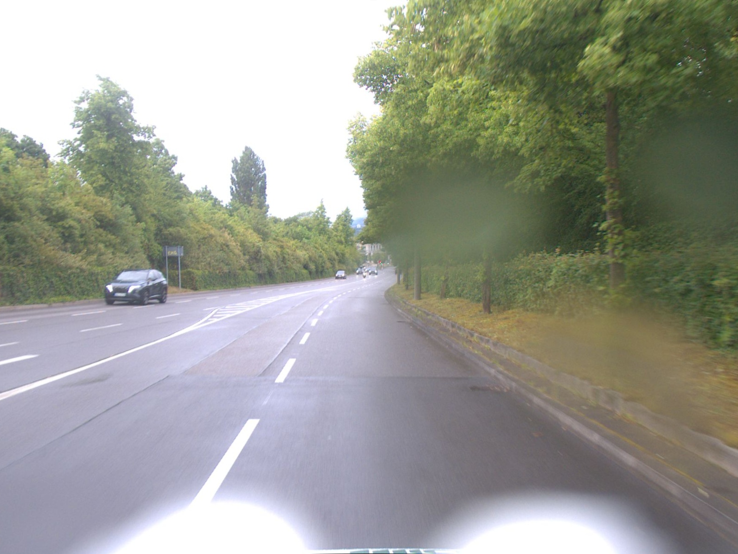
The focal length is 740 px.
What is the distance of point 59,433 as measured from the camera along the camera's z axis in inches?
290

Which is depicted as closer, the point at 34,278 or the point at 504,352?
the point at 504,352

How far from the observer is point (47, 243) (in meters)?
34.6

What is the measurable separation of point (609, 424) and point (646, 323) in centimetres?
432

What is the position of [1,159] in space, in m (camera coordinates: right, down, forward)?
(-16.53, -5.00, 33.46)

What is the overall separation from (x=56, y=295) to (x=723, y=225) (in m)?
27.7

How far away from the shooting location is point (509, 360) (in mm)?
12502

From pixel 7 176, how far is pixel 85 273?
598 cm

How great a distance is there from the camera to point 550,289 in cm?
1564

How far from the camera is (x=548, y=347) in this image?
464 inches

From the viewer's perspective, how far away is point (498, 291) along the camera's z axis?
854 inches

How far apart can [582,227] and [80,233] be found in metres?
24.8

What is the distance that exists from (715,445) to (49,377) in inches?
366

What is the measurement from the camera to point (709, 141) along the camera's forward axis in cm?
1563

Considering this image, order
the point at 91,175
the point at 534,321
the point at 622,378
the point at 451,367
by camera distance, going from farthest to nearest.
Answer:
the point at 91,175 → the point at 534,321 → the point at 451,367 → the point at 622,378

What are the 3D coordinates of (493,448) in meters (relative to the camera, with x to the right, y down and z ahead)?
(1.16, 1.51, 6.93)

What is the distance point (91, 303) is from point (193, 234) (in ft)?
76.1

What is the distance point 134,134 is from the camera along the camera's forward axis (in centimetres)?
4934

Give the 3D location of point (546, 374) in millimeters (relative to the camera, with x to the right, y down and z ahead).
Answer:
(2473, 1283, 10354)

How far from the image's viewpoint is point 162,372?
12.3 metres

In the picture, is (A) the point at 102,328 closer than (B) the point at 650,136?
No

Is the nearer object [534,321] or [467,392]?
[467,392]

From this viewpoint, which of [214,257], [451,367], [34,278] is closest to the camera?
[451,367]
